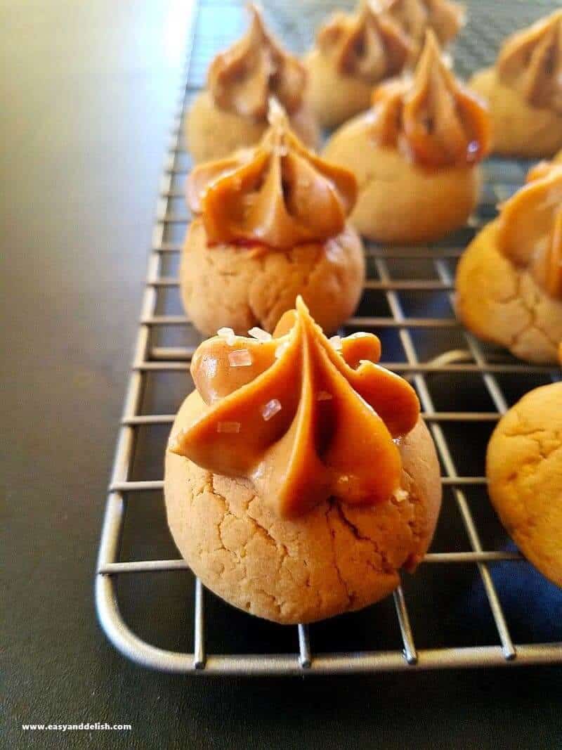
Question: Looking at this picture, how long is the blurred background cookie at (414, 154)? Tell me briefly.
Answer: My estimate is 4.8cm.

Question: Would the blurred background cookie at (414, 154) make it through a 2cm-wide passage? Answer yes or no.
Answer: No

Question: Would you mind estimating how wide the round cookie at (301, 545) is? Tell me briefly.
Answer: Approximately 3.7cm.

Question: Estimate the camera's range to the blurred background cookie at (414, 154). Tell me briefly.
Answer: The camera is 18.9cm from the blurred background cookie at (414, 154).

